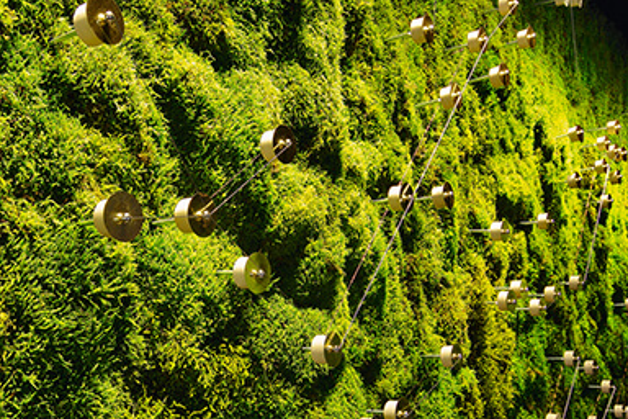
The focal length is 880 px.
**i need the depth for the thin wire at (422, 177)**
about 1.78 m

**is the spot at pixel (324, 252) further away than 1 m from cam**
yes

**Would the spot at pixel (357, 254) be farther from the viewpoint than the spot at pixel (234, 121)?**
yes

